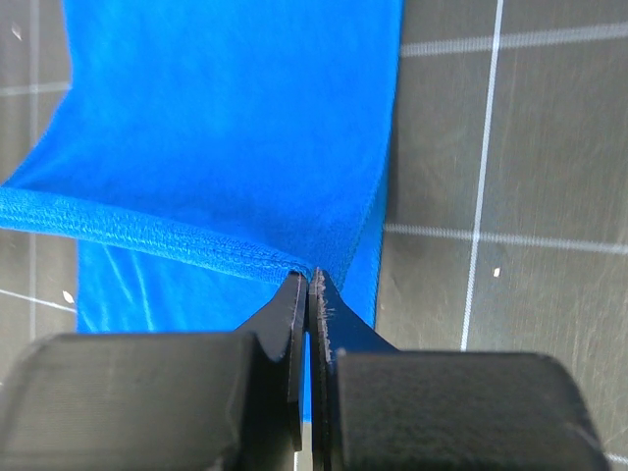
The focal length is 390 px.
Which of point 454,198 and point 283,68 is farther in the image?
point 283,68

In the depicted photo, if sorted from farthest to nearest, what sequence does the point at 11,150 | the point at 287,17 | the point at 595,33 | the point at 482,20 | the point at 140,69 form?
the point at 11,150, the point at 140,69, the point at 287,17, the point at 482,20, the point at 595,33

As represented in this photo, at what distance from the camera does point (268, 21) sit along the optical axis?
26.4 centimetres

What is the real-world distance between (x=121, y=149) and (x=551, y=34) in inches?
12.21

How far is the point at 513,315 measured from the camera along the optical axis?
0.705ft

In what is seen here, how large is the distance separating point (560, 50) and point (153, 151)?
0.918 ft

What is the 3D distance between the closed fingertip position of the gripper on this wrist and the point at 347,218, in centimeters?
8.6

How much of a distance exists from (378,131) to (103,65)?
258mm

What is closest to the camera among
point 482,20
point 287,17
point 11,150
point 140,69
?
point 482,20

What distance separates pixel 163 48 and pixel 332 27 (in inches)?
5.75

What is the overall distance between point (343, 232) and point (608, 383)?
0.159 metres

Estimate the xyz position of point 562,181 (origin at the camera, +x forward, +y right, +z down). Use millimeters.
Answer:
(202, 131, -29)

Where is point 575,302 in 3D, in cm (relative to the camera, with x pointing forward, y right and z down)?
(20.2, 13.8, 3.6)

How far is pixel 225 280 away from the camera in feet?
0.934

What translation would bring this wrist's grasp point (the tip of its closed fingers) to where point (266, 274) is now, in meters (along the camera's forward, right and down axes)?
(0.017, -0.018, -0.001)

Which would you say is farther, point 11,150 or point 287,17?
point 11,150

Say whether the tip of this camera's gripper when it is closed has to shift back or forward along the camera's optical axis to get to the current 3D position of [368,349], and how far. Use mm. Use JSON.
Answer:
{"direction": "back", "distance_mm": 70}

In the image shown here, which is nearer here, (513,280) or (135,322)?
(513,280)

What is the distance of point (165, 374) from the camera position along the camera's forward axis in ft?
0.106

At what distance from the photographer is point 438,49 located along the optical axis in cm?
22.5

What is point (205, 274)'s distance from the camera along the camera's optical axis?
29.2 cm

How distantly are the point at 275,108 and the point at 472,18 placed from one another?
0.132 meters

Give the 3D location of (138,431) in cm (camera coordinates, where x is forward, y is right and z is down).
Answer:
(3.0, -1.4, 1.5)

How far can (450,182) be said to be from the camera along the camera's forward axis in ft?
0.739

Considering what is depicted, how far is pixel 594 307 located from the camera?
0.199 meters

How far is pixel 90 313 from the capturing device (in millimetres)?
353

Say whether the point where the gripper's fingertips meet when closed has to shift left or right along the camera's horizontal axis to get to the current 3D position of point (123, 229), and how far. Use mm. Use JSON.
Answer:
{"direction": "left", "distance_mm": 97}
